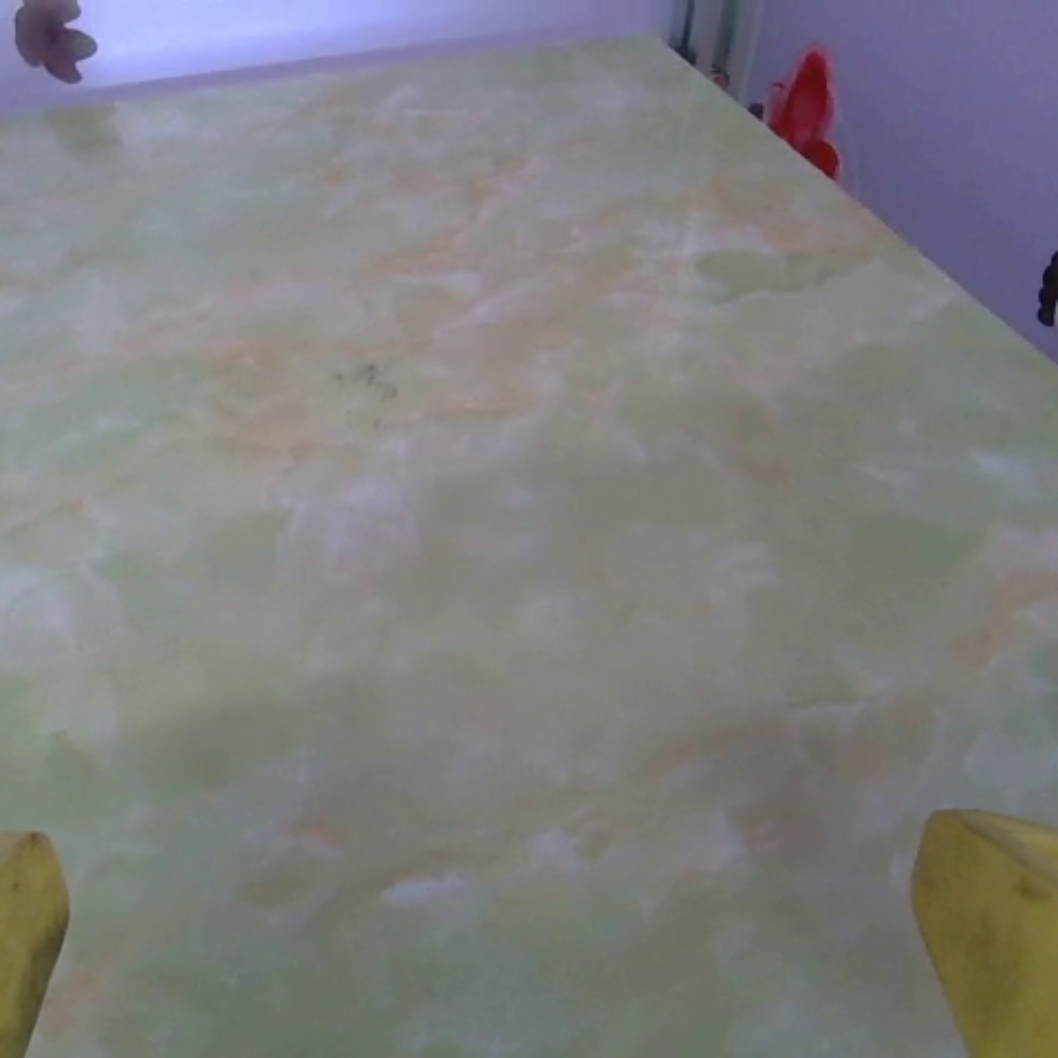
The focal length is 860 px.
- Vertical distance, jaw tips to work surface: 59 mm
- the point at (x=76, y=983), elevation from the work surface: 0 mm
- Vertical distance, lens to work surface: 152 mm
